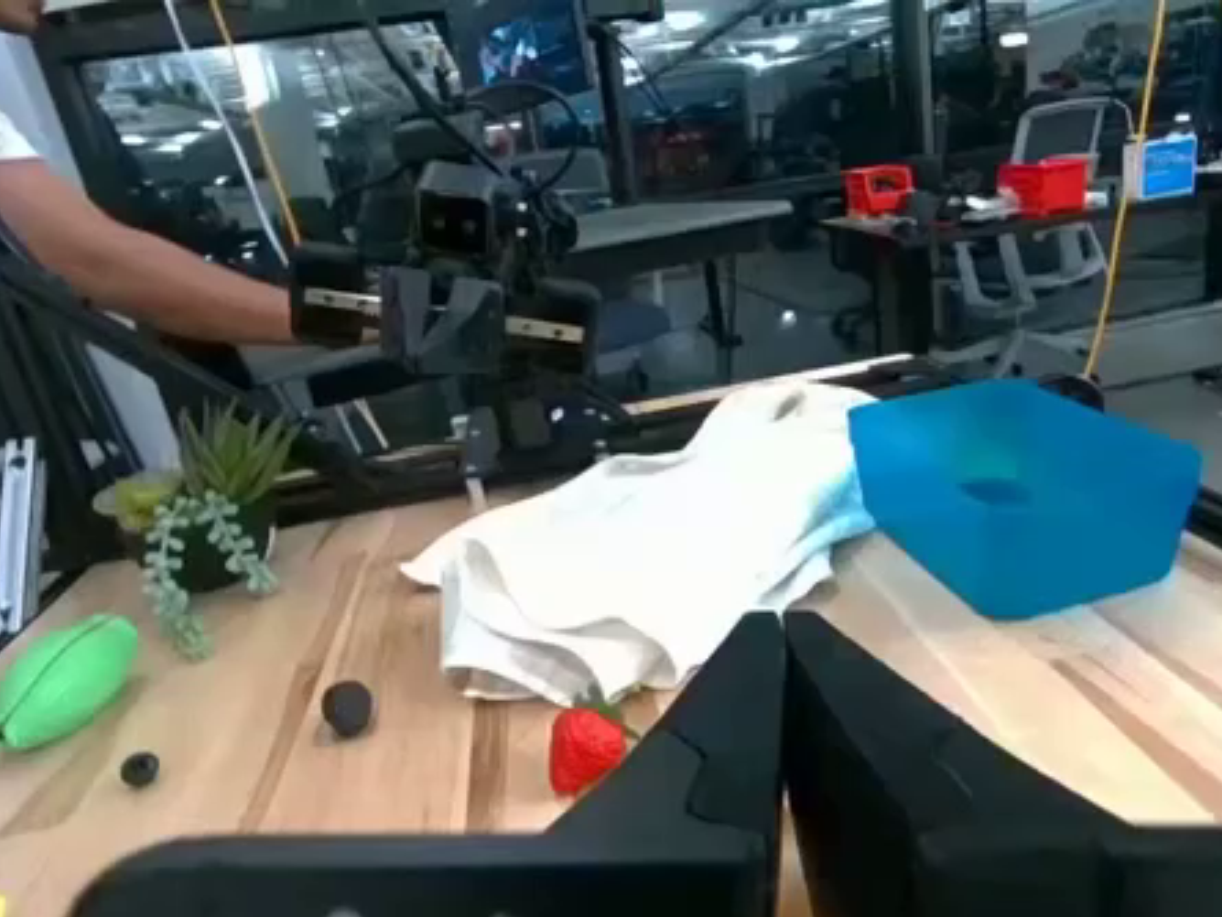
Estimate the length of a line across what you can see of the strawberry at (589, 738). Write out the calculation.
True span ≈ 3.5 cm
Opposite edges: (550, 767), (619, 717)
Span in the image = √((619 − 550)² + (767 − 717)²) = 85 px
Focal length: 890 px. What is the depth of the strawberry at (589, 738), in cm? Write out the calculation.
Depth = focal length × true span / span in the image = 890 × 3.5 / 85 = 36.6 cm
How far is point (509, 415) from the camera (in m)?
0.733
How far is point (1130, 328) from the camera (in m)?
4.381
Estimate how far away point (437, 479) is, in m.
0.738
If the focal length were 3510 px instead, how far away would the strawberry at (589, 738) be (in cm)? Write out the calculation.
Depth = focal length × true span / span in the image = 3510 × 3.5 / 85 = 144.5 cm
